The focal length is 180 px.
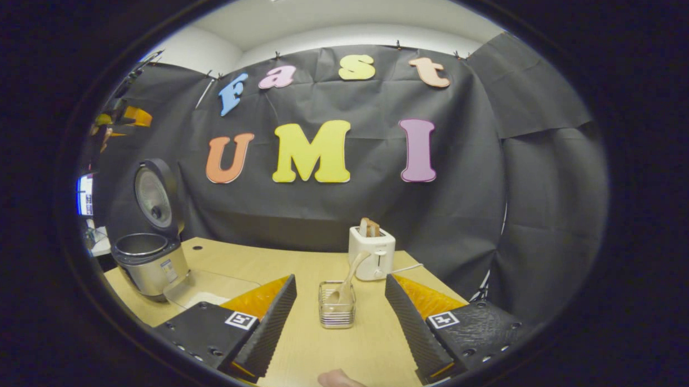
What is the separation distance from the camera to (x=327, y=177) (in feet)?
2.577

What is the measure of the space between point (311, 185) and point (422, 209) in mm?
500

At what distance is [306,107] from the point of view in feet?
2.688

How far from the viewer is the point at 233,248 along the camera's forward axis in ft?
2.514

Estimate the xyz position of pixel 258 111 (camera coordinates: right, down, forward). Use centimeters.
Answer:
(-47.9, -55.0, 87.0)

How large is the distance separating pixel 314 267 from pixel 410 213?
471mm

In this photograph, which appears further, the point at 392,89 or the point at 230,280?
the point at 392,89

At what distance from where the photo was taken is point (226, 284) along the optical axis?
0.424 m

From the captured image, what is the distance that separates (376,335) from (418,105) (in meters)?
0.949

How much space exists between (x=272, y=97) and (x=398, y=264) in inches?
45.10

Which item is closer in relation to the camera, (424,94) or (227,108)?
(424,94)

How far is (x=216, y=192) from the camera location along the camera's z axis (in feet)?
2.749

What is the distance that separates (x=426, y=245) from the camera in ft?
2.437

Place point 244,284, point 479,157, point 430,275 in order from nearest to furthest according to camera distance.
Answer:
point 244,284
point 430,275
point 479,157

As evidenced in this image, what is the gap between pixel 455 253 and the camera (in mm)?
674

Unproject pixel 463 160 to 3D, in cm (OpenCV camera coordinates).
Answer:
(52.7, -18.0, 68.2)

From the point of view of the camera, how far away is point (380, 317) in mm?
327

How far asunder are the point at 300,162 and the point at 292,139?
0.144 meters

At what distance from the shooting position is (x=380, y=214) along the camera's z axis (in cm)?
76.5

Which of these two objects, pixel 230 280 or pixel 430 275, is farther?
pixel 430 275

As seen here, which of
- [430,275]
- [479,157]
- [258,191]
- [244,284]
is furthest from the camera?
[258,191]

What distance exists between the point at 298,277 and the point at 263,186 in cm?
51.5

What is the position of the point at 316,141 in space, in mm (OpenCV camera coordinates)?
(-122, -271, 795)
